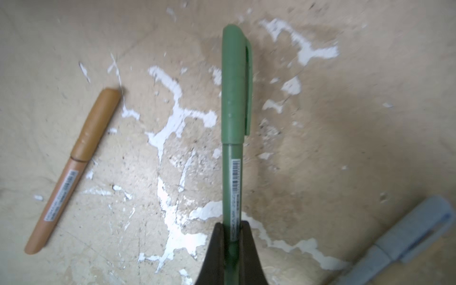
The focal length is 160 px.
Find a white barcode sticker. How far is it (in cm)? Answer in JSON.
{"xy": [70, 178], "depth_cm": 12.6}
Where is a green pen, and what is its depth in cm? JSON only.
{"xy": [236, 48], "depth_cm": 8.3}
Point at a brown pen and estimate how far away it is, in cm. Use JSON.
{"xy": [98, 118], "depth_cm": 12.7}
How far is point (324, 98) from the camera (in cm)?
13.3
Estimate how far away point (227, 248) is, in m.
0.07
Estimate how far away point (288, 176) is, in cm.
13.1
